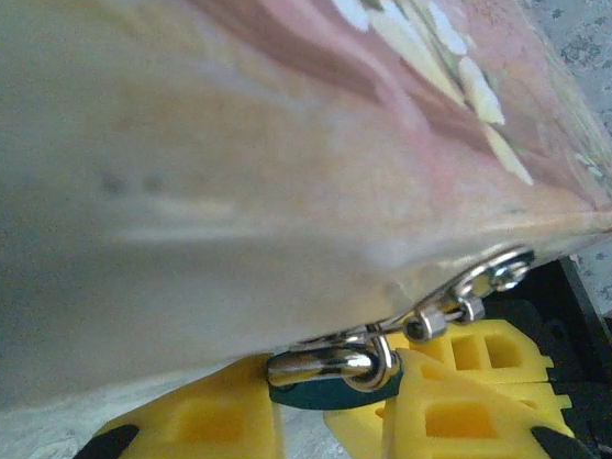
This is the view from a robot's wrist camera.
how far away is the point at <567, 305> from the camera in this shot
12.0 centimeters
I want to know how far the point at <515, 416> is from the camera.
6.4 centimeters
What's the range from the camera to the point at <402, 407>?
6.8 centimeters
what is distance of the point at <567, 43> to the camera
55.0 centimeters
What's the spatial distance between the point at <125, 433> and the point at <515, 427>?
5.6 centimeters
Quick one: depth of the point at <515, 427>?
6.1 centimeters
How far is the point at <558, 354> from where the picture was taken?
11.2 centimeters
